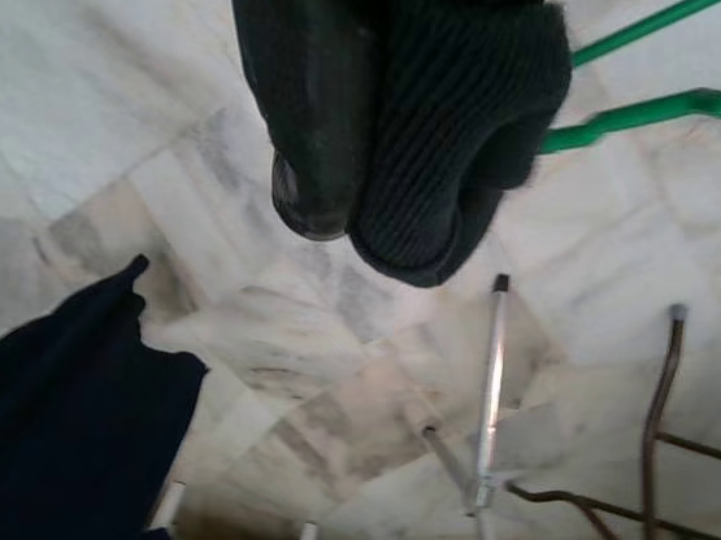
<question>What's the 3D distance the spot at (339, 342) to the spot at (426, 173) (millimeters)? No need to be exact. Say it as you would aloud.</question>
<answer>Nine hundred seventy-three millimetres</answer>
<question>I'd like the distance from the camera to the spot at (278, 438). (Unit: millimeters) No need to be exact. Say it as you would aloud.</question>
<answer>One thousand two hundred nineteen millimetres</answer>
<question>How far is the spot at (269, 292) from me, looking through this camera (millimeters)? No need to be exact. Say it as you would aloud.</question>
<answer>Nine hundred seventy-eight millimetres</answer>
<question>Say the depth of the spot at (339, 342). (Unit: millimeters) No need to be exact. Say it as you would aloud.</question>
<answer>One thousand twenty-four millimetres</answer>
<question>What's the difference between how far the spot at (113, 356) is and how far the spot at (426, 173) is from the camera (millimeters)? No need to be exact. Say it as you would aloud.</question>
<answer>Seven hundred sixteen millimetres</answer>
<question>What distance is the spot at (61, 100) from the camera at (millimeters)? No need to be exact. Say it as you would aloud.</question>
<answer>Eight hundred twenty-seven millimetres</answer>
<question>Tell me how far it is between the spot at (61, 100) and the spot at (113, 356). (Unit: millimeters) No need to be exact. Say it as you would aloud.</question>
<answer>Four hundred twenty-eight millimetres</answer>
